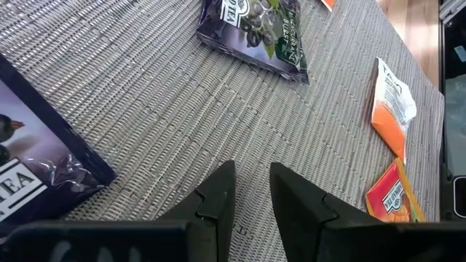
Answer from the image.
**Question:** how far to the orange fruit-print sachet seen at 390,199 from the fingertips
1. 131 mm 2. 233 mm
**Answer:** 1.

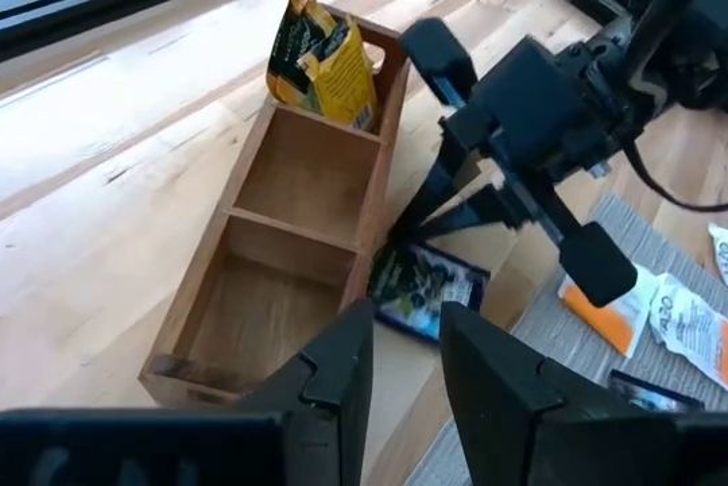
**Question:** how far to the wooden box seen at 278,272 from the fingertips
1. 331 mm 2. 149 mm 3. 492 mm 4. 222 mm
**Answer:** 2.

